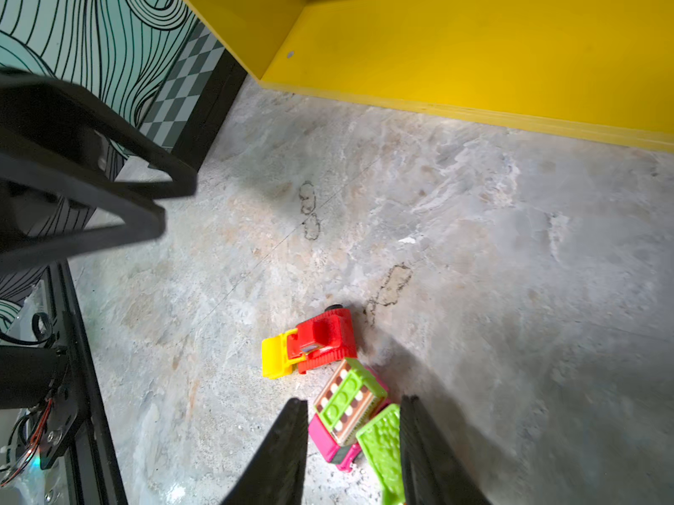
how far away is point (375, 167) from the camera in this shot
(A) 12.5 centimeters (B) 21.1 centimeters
B

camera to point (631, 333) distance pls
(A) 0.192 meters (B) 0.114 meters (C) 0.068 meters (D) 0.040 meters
B

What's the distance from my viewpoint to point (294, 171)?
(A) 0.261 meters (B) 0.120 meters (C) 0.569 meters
A

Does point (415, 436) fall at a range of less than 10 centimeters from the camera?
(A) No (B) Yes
B

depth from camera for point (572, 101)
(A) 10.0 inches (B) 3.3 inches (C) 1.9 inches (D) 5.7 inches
D

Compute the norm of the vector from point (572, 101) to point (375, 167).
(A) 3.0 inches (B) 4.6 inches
B

